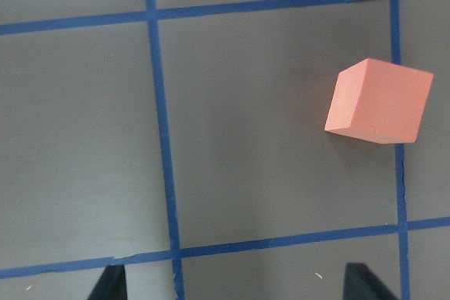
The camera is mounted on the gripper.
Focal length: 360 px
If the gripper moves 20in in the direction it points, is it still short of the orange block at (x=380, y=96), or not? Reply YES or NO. NO
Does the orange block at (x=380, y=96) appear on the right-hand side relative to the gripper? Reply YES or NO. YES
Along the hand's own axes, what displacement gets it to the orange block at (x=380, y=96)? right 5.3in, then up 3.2in, then forward 7.0in
